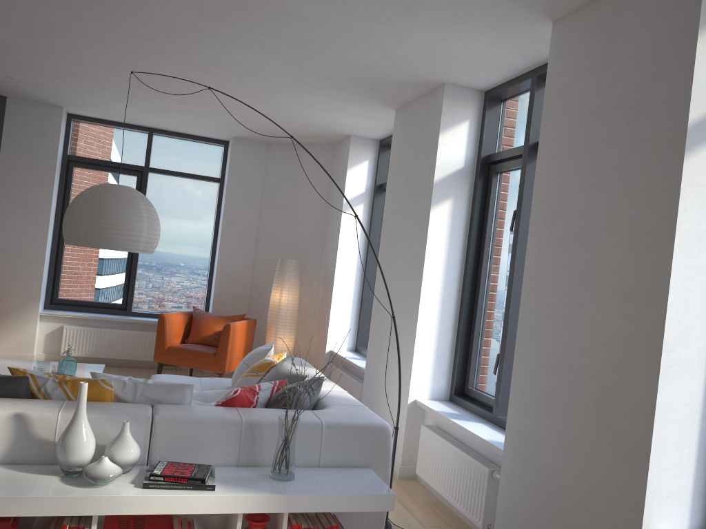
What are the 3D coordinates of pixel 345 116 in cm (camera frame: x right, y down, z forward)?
(-7, -145, 600)

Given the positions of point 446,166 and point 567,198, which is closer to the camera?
point 567,198

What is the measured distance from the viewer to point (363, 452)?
3.19 m

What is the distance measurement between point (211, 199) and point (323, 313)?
7.71 ft

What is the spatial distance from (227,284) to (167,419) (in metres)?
4.92

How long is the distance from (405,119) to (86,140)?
4448 mm

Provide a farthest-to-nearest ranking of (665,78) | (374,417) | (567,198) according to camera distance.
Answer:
(374,417) → (567,198) → (665,78)

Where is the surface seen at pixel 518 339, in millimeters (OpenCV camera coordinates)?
(904, 411, 3332)

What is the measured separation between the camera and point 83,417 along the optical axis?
8.63ft

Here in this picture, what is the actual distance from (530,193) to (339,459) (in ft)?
7.04

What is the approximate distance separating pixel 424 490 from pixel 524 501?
1.37 m

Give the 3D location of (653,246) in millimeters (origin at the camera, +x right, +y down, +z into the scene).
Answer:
(1235, -75, 2509)

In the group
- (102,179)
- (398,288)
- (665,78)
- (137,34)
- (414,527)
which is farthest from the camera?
(102,179)

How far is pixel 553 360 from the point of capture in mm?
3030

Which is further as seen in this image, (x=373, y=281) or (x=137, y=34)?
(x=373, y=281)

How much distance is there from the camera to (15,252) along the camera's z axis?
22.9ft

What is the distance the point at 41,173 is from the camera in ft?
23.1

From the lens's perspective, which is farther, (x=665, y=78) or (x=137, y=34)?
(x=137, y=34)

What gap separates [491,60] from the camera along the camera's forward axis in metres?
4.05

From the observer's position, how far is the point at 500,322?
437 centimetres

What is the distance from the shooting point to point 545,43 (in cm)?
367

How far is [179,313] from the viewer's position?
6.99 metres

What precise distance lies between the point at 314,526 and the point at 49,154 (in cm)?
594
